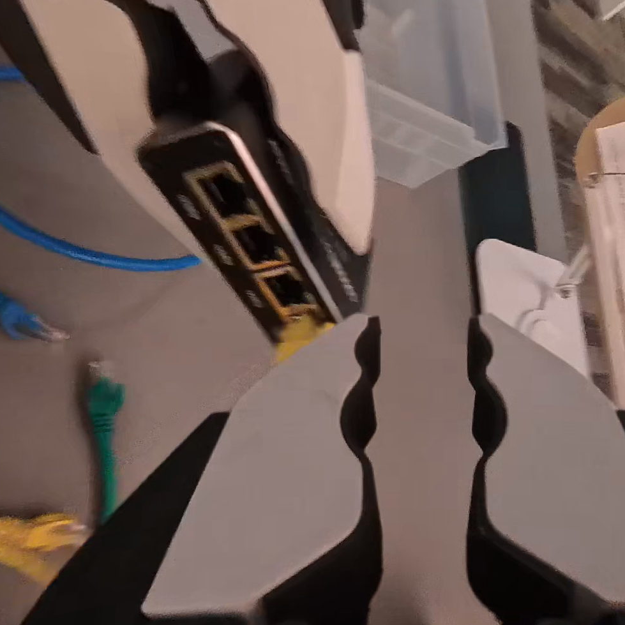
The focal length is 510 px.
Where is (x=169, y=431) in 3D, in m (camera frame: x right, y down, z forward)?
(-0.075, 0.070, 0.316)

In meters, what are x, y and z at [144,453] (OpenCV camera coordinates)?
(-0.086, 0.079, 0.306)

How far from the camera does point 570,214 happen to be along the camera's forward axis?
1.98 m

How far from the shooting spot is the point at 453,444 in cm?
41.1

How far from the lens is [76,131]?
0.558 feet

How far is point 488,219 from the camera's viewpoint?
0.52 meters

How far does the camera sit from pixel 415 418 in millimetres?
400

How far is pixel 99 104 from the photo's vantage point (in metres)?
0.17

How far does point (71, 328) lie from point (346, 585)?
27.4 centimetres

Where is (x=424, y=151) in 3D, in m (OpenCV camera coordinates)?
(0.094, -0.127, 0.412)

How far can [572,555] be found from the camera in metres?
0.06

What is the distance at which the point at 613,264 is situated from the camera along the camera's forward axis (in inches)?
13.70

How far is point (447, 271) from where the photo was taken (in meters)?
0.47
